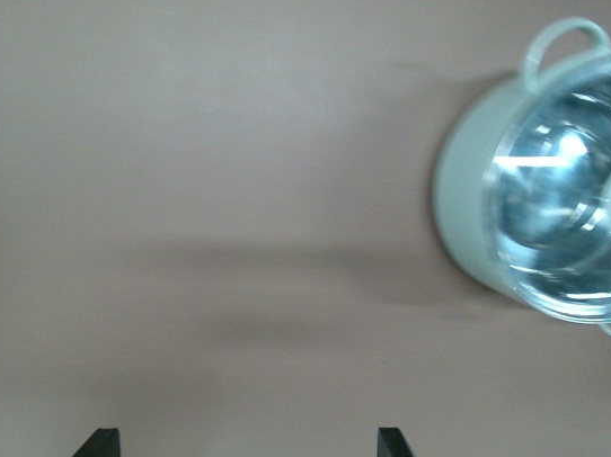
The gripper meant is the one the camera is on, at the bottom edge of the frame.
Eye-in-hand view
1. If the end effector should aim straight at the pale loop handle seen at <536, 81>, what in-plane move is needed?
9.6 in right, 8.5 in up
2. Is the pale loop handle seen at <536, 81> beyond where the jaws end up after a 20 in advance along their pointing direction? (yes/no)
No
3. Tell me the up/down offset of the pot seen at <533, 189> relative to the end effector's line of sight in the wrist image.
4.9 in up
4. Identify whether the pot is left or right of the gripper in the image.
Right
